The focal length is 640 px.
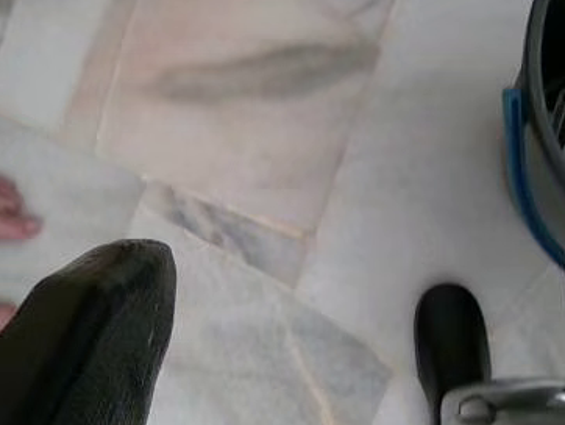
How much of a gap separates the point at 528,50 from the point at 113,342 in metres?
0.34

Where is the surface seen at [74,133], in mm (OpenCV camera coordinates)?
(-232, -89, 723)

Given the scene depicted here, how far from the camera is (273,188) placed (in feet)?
2.21

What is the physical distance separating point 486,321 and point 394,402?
12.2cm

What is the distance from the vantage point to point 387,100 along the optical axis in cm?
66.2

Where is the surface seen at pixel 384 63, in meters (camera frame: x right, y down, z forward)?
(0.108, -0.159, 0.667)

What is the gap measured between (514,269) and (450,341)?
0.10 m

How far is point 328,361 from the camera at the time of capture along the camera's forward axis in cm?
64.0

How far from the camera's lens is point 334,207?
0.66m

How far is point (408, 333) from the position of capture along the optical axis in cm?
63.1

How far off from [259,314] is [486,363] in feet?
0.75

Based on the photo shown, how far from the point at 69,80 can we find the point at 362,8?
1.110 ft

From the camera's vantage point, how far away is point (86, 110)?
28.47 inches

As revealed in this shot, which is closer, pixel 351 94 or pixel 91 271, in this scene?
pixel 91 271

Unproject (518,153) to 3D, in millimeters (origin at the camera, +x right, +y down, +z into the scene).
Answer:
(150, -38, 393)

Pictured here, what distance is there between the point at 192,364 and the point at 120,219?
0.17m

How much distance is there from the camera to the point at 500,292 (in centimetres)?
62.1

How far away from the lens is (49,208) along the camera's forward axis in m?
0.72

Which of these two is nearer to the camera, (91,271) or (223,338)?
(91,271)

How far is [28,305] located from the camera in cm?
7.4
